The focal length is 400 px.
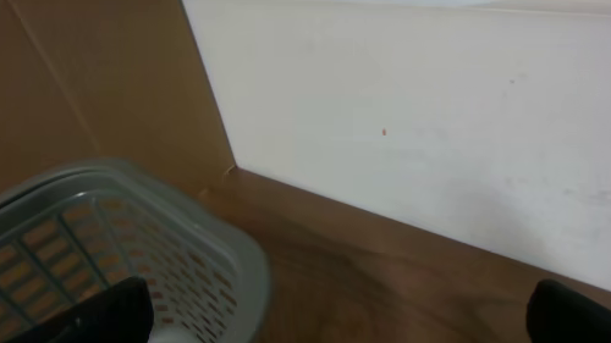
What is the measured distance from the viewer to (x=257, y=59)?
2.046ft

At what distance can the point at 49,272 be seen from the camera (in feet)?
1.368

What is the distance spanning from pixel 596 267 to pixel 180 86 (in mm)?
678

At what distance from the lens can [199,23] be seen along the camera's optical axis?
2.131ft

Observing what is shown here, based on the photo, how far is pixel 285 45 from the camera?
0.575m

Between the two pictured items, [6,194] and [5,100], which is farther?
[5,100]

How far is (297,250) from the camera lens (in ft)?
2.107

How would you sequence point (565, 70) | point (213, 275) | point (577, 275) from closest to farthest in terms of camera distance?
1. point (213, 275)
2. point (565, 70)
3. point (577, 275)

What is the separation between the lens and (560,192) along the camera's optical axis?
0.457m

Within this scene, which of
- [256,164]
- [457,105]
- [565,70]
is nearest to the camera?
[565,70]

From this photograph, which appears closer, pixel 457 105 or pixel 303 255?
pixel 457 105

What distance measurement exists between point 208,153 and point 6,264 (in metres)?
0.417

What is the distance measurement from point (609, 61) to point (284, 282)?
486 mm

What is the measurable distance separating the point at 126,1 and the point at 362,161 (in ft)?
1.355

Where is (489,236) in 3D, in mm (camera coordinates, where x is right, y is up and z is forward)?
(269, -95, 562)

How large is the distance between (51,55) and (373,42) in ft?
1.330

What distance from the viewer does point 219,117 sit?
30.41 inches

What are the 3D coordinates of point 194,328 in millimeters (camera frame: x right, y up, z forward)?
(-126, -182, 473)

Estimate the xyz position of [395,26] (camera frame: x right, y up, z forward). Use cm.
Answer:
(10.7, 17.2, 45.7)

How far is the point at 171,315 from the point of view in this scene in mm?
504

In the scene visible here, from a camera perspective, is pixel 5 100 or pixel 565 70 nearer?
pixel 565 70

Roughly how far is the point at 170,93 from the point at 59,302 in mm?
359

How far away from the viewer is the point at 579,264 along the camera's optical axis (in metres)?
0.500
